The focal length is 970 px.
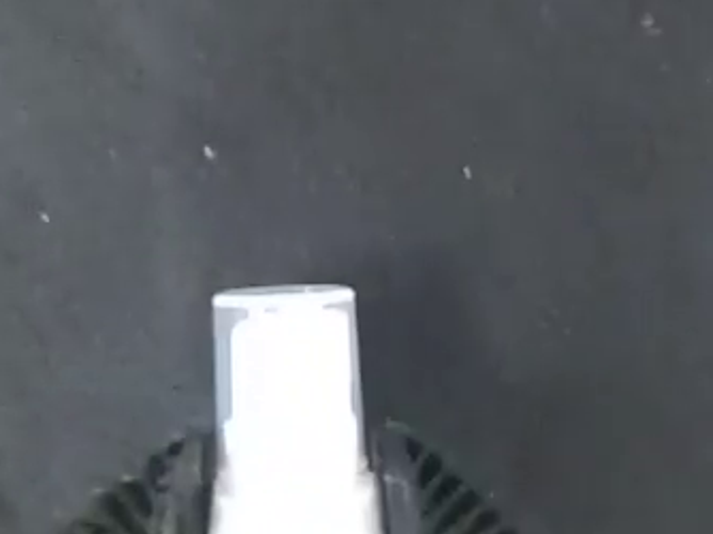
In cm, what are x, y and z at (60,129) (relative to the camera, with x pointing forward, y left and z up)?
(13.1, 4.0, 1.8)

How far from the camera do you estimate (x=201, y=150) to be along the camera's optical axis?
132mm

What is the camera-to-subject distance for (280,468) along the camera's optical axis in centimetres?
11.2

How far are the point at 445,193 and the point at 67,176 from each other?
5.1 centimetres

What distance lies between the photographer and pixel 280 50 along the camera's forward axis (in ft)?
0.431

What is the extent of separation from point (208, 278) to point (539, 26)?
0.056 metres

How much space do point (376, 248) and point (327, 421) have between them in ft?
0.100

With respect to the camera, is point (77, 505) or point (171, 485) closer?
point (171, 485)

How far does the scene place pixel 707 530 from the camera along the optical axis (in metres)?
0.139

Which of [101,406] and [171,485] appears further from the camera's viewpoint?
[101,406]

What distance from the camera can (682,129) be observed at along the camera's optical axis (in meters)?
0.134

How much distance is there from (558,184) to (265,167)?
0.132ft

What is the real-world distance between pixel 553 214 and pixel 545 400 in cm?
2.6

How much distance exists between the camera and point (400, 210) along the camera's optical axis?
0.440ft

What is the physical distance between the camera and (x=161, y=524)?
0.104 meters

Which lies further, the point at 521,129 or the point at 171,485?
the point at 521,129

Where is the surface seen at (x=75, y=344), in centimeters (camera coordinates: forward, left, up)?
(13.4, 3.9, -1.1)

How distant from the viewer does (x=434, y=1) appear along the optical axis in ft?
0.430

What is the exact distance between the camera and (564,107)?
13.3 cm

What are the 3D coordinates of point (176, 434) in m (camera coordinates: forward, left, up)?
(0.135, 0.025, -0.024)
